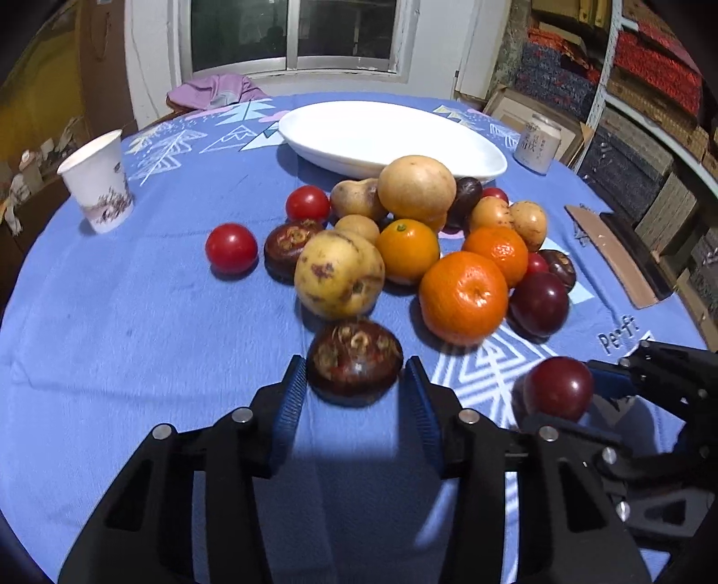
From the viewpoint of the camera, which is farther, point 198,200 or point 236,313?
point 198,200

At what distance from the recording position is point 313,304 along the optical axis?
0.12 metres

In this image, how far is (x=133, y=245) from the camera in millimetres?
169

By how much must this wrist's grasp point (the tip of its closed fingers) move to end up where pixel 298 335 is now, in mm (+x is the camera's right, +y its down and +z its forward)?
(-29, -15, 8)

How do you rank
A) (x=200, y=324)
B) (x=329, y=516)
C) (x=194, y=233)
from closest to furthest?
(x=329, y=516) < (x=200, y=324) < (x=194, y=233)

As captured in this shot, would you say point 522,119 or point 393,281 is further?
point 522,119

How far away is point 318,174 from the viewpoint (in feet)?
0.79

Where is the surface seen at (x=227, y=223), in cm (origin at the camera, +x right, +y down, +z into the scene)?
(-7.6, -4.3, 15.0)

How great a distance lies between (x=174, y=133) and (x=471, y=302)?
1.673 ft

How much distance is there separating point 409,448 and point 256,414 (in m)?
0.07

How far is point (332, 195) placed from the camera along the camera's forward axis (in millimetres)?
180

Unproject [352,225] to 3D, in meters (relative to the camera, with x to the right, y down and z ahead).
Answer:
(-0.001, -0.042, 0.159)

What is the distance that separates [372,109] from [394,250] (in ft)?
1.03

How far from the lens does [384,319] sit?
149 mm

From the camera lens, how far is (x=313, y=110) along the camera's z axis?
29.7 cm

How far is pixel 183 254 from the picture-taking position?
0.548ft

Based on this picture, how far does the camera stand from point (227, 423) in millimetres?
71

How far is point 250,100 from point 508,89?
1.31 meters

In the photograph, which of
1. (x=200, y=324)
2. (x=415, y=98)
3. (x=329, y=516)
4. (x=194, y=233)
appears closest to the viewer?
(x=329, y=516)

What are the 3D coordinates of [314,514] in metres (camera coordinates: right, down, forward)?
(-0.016, 0.088, 0.085)

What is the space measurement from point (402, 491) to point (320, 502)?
35 millimetres

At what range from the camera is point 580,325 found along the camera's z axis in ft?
0.51

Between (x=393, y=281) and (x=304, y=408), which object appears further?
(x=393, y=281)

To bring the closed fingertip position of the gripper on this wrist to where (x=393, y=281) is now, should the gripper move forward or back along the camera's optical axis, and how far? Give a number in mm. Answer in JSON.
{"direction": "forward", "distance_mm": 24}

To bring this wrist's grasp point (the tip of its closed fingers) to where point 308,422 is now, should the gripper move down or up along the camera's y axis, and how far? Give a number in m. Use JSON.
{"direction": "down", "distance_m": 0.021}

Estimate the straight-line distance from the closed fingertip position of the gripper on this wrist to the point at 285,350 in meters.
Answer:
0.04

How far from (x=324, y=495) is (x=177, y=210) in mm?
239
